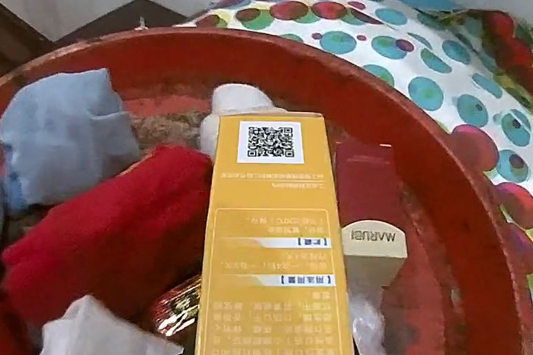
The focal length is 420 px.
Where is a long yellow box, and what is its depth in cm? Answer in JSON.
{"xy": [274, 259], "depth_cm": 8.7}
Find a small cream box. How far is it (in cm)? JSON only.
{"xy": [374, 252], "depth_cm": 16.3}
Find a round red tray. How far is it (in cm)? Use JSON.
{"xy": [477, 190], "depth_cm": 17.2}
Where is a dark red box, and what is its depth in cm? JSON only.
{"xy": [367, 184], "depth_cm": 18.2}
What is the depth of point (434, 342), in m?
0.171
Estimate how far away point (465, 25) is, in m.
0.290
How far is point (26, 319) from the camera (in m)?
0.126
